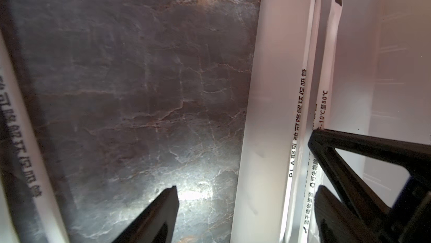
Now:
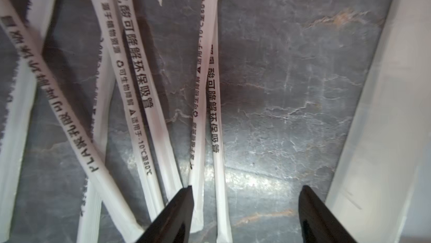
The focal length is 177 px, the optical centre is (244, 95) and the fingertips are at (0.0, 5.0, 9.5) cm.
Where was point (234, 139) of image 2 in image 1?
[77, 169]
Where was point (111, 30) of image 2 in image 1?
out of view
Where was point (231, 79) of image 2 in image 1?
[52, 88]
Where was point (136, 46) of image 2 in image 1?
out of view
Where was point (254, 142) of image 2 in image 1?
[113, 166]
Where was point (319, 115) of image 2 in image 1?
[203, 113]
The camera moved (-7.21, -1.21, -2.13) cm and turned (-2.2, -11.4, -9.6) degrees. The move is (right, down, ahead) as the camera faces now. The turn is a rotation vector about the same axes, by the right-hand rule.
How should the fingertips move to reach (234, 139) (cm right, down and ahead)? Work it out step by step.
Match in image 1: (77, 169)
Lens distortion: small
Without the rotation = (77, 169) rotated by (2.2, 11.4, 9.6) degrees = (128, 129)
Disparity in x = 128 - 234 = -106 px
Pixels from centre = 128 - 244 = -116 px
Depth = (focal length * move right - pixels from centre * move ahead) / disparity = (177 * (-7.21) - (-116) * (-2.13)) / (-106) = (-1276.17 - 247.08) / (-106) = -1523.25 / (-106) = 14.4 cm
Right of the camera ≈ -0.8 cm
Down from the camera ≈ 3.4 cm
From the fingertips = (right, down, depth) - fingertips = (-0.8, 3.4, 14.4) - (0.0, 5.0, 9.5) = (-0.8, -1.6, 4.9) cm
Between the fingers? no
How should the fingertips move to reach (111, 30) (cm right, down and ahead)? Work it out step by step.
Match in image 1: out of view, so can't triangulate
Depth by eye ≈ 10.4 cm
Right of the camera ≈ -7.9 cm
Down from the camera ≈ -3.6 cm
From the fingertips = (right, down, depth) - fingertips = (-7.9, -3.6, 10.4) - (0.0, 5.0, 9.5) = (-7.9, -8.6, 0.9) cm
Between the fingers? no
